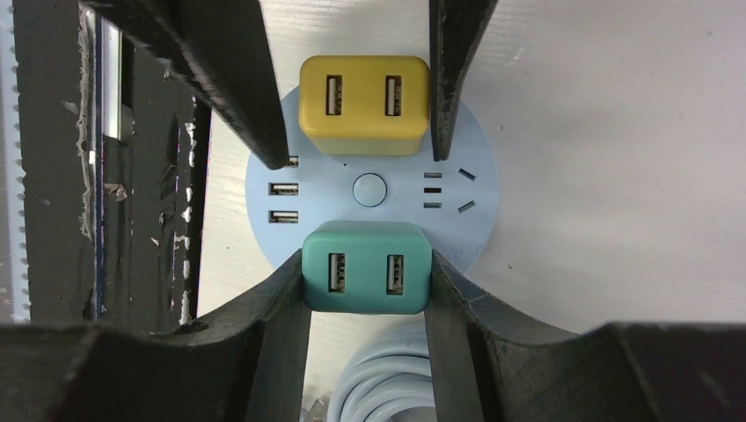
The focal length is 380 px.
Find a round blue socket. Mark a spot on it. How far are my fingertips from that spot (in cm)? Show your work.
Where the fingertips would meet: pixel (367, 255), depth ~ 15.0 cm
Round blue socket: pixel (439, 197), depth ~ 15.9 cm
Ahead = object depth - fingertip depth = 15.9 - 15.0 = 0.9 cm
Right of the fingertips ~ 3.0 cm
Down from the fingertips ~ -2.3 cm
Straight-line distance = sqrt(ahead**2 + right**2 + down**2) = sqrt(0.9**2 + 3.0**2 + (-2.3)**2) = 3.9 cm
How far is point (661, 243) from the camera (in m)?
0.178
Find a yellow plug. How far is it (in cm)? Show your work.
Location: (363, 91)
Edges: (298, 105), (427, 105)
Apparent size = 427 - 298 = 129 px
Actual size ~ 3.9 cm
Depth = focal length * actual size / apparent size = 380 * 3.9 / 129 = 11.5 cm
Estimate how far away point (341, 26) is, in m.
0.186
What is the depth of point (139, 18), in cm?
8.6
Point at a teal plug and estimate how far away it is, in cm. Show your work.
Location: (366, 257)
Edges: (302, 267), (430, 267)
Apparent size = 430 - 302 = 128 px
Actual size ~ 3.9 cm
Depth = focal length * actual size / apparent size = 380 * 3.9 / 128 = 11.6 cm
